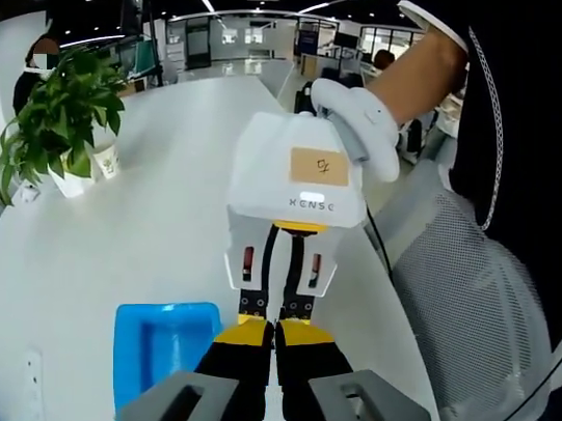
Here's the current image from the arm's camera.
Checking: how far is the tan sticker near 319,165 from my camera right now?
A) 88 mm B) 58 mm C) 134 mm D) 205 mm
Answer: A) 88 mm
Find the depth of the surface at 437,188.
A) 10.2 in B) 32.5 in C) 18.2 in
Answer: A) 10.2 in
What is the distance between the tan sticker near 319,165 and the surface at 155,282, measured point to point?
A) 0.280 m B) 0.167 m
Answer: A) 0.280 m
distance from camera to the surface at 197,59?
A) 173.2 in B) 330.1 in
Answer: A) 173.2 in
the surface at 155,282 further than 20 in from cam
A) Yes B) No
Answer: B) No
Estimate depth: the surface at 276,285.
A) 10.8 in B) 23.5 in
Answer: A) 10.8 in
